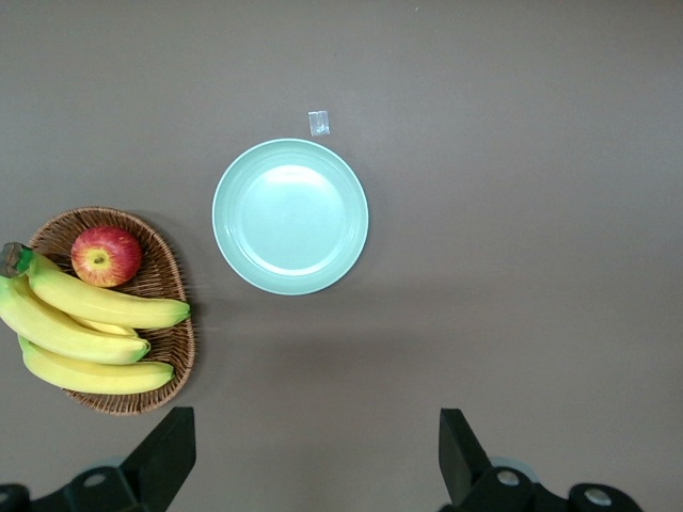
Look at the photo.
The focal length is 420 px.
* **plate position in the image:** (290, 217)
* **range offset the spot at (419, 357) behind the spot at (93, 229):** 85 mm
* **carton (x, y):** Not in the image
